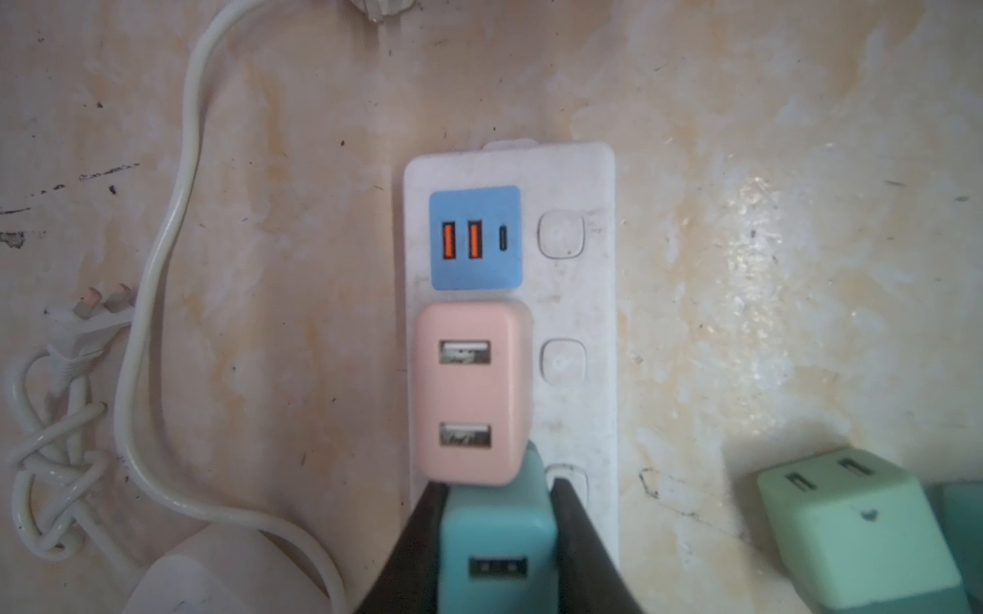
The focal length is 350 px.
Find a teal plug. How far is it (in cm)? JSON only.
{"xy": [499, 574], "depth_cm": 7.3}
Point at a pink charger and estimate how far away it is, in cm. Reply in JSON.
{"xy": [472, 350], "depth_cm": 8.0}
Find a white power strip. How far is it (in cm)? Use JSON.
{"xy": [561, 177], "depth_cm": 11.9}
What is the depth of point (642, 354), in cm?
14.5
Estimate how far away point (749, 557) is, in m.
0.140
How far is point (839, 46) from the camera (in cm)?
13.0
